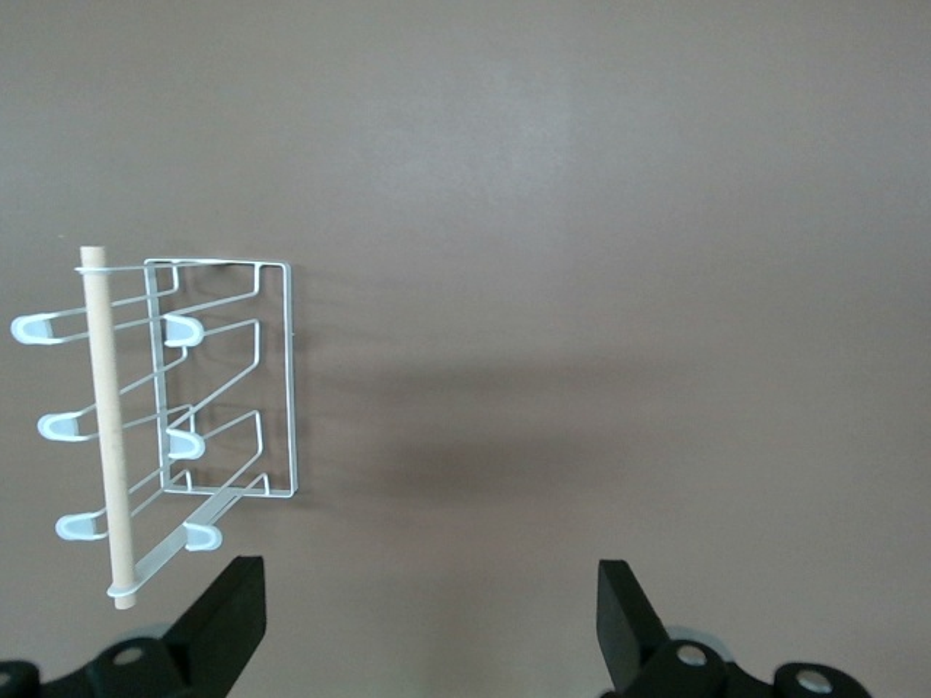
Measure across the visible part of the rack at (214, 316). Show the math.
Physical size ~ 20.4 cm
Edges: (39, 429), (294, 421)
Apparent size = sqrt((294 - 39)**2 + (429 - 421)**2) = 255 px
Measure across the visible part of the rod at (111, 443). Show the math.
Physical size ~ 23.1 cm
Edges: (92, 246), (125, 588)
Apparent size = sqrt((125 - 92)**2 + (588 - 246)**2) = 344 px
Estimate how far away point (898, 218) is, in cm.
48.3
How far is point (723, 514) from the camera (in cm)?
54.5
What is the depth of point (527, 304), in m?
0.511
